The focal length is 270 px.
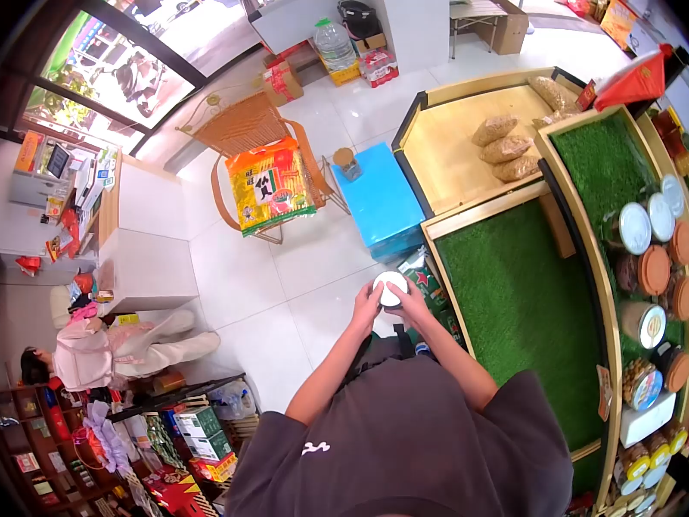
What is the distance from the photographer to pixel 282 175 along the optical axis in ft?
3.946

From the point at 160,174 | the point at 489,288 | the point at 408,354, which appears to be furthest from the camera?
the point at 160,174

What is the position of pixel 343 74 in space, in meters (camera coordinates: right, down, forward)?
(-0.012, -1.442, 1.714)

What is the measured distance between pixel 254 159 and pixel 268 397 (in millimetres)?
1594

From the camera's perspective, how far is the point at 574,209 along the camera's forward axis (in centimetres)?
40.7

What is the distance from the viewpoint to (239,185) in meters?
1.247

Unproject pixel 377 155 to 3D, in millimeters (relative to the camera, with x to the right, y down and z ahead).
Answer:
(124, -396, 958)

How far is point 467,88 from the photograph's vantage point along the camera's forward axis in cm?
90.1

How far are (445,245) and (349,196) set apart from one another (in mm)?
395

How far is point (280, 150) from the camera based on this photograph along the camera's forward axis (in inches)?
47.85

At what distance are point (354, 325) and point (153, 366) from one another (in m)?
1.417

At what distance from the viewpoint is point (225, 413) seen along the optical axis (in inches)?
61.15

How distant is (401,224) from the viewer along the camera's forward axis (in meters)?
0.942

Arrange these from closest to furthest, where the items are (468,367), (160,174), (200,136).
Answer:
(468,367) < (200,136) < (160,174)

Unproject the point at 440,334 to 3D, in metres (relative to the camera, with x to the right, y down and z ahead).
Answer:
(0.199, 0.156, 0.509)

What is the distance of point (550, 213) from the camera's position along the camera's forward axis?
72.9 cm

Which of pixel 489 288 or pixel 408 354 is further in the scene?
pixel 489 288

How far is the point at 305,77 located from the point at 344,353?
2272 mm

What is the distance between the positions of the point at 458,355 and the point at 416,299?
0.180 m

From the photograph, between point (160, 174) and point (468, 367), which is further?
point (160, 174)

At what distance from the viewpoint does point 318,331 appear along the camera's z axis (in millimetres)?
1705

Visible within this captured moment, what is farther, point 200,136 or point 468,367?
point 200,136

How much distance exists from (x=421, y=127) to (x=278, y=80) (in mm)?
1369
